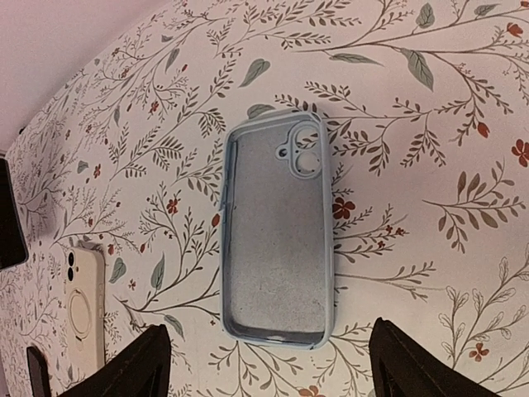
Input: If I wanted my jaws lined up with the phone located at x=85, y=273, how far would I slide sideways?
Output: It's 7.7 in left.
Input: would 10 in of forward travel leave the gripper short of the phone located at x=85, y=273
Output: Nope
